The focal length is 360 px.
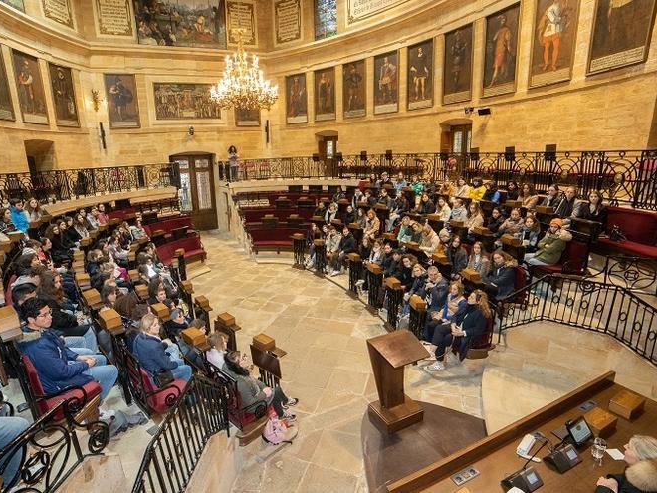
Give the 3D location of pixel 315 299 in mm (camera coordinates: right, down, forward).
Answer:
(-358, 1266, 8611)

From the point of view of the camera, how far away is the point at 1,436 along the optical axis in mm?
2079

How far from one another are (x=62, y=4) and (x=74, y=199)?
8.56 meters

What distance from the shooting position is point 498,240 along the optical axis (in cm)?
749

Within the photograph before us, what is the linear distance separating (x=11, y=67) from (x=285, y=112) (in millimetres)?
10732

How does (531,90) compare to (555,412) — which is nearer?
(555,412)

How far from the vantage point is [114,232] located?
28.1 ft

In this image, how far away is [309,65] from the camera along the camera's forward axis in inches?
664

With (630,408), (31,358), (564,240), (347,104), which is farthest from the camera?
(347,104)

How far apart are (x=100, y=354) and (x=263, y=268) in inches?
297

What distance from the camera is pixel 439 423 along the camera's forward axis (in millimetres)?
4375

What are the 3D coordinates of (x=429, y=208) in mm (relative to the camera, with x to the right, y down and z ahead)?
(2576, -983, 9589)

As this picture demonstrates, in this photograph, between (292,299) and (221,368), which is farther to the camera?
(292,299)

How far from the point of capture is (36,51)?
11882 millimetres

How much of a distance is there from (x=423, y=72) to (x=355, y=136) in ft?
12.3

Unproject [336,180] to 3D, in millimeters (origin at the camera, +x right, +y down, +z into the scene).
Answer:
(279, -2664, 14635)

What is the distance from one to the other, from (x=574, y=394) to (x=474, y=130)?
35.1 ft

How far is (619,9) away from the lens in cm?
855

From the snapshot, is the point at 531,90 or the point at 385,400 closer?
the point at 385,400

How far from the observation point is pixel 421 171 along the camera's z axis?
43.7ft

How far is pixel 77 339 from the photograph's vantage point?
3839 millimetres

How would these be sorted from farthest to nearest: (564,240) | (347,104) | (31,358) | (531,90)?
(347,104) > (531,90) > (564,240) > (31,358)

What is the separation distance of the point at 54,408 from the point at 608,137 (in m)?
11.5
